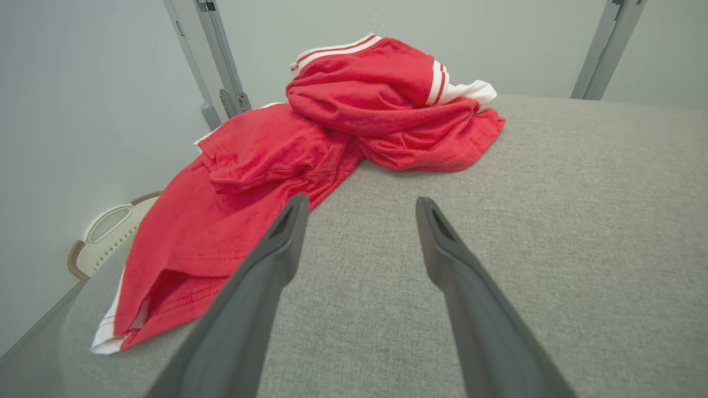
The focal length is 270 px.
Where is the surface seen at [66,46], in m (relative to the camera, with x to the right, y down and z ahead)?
(-0.514, -0.257, 0.450)

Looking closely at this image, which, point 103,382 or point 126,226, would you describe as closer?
point 103,382

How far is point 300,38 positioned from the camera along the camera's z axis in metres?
0.70

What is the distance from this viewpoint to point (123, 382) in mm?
161

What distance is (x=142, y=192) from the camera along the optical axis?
63.2 cm

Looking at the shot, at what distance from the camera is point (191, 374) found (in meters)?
0.05

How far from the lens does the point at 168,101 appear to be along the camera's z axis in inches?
25.95

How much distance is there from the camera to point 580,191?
222 millimetres

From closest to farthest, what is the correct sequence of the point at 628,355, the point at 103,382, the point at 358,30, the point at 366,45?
the point at 628,355 → the point at 103,382 → the point at 366,45 → the point at 358,30

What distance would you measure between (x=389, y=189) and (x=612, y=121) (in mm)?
297

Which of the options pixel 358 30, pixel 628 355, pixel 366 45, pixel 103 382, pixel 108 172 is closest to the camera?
pixel 628 355

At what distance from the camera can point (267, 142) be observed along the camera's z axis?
24.5 centimetres

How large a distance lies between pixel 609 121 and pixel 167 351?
48.7 cm

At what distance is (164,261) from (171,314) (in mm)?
35

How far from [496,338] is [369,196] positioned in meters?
0.18

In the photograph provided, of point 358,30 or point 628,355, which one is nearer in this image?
point 628,355

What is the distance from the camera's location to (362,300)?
176mm

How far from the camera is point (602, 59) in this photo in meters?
0.57

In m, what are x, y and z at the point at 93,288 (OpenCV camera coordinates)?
(-0.222, 0.085, 0.220)

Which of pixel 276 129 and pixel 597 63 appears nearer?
pixel 276 129

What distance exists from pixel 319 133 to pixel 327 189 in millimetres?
51

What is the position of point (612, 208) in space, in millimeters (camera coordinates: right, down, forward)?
(205, 15, 206)

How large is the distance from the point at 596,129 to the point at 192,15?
0.86m
